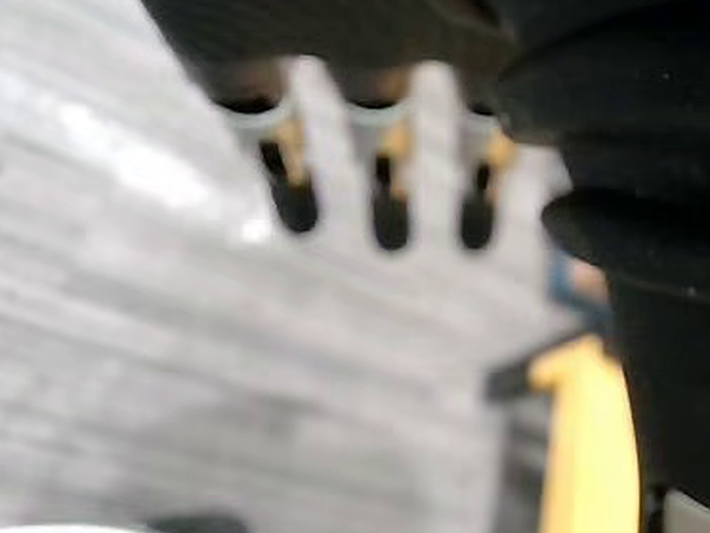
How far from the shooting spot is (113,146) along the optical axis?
1.985 ft

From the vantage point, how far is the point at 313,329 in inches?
23.72

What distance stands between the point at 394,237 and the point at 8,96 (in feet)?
1.741

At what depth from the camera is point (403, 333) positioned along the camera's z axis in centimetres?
64.0

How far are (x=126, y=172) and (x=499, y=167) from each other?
1.706 ft

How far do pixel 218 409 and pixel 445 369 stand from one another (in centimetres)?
25.6

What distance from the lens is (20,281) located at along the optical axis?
52.3 cm

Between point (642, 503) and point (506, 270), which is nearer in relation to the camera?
point (642, 503)

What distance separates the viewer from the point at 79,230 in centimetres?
56.0

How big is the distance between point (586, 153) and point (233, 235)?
1.869 feet

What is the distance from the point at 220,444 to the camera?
52.1 cm

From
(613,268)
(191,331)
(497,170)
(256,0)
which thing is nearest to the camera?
(613,268)

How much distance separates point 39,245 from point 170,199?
0.404 ft

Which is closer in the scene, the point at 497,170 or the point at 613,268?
the point at 613,268

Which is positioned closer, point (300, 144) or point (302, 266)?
point (300, 144)

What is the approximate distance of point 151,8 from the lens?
0.101 meters

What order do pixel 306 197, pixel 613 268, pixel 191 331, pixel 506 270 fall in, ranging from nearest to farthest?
pixel 613 268
pixel 306 197
pixel 191 331
pixel 506 270

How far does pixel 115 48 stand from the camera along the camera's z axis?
649 mm

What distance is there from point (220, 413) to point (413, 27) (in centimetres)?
49.1

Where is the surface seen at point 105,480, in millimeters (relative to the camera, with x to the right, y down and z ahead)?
(-207, 179, 478)

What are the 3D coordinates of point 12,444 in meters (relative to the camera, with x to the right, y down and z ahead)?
(-0.272, 0.143, 0.469)

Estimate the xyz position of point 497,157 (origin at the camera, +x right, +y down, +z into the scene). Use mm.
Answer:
(35, -26, 143)

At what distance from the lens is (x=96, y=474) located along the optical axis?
47.8 cm
